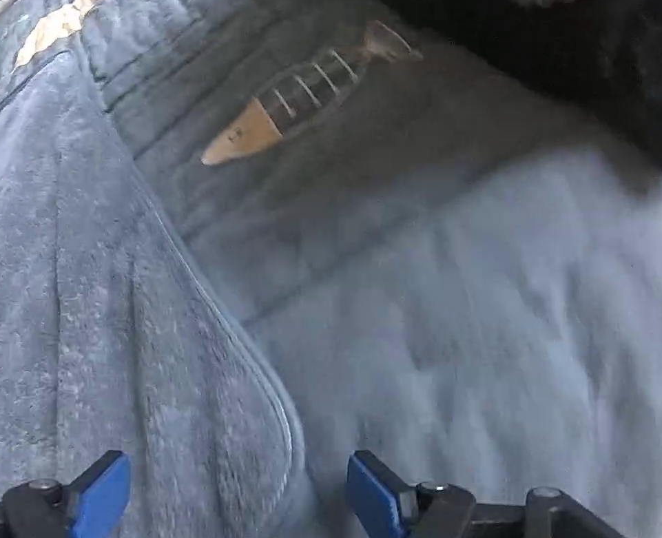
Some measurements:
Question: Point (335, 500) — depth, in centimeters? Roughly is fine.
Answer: 16 cm

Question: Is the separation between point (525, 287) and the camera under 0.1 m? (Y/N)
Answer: N

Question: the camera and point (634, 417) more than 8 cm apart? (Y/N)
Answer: Y

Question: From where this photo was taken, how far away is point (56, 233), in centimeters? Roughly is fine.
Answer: 31 cm

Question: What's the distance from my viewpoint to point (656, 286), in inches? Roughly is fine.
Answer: 6 in

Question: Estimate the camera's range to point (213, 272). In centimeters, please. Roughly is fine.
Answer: 24 cm

